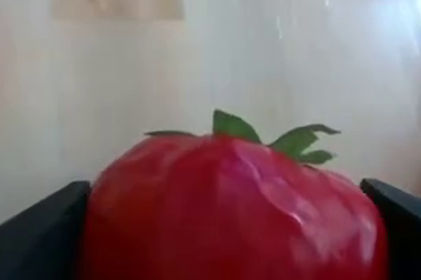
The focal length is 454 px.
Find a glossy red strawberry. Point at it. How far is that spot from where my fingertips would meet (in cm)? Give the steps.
Where the fingertips would meet: at (239, 211), depth ≈ 10.9 cm
Glossy red strawberry: at (230, 255), depth ≈ 7.3 cm
Ahead = object depth − fingertip depth = 7.3 − 10.9 = -3.6 cm
Right of the fingertips ≈ -0.5 cm
Down from the fingertips ≈ 0.1 cm
Distance = √(ahead² + right² + down²) = √((-3.6)² + (-0.5)² + 0.1²) = 3.6 cm
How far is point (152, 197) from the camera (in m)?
0.079
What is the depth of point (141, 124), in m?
0.140
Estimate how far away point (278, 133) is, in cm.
15.4
